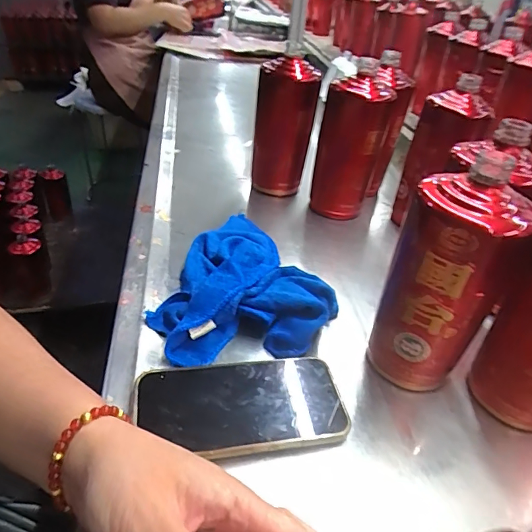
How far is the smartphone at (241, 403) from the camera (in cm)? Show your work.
Edges: (133, 421), (342, 401)
Actual size across the line of sight ≈ 16.2 cm
Size in pixels = √((342 − 133)² + (421 − 401)²) = 210 px
Focal length ≈ 430 px
Distance = focal length × actual size ÷ size in pixels = 430 × 16.2 ÷ 210 = 33.2 cm
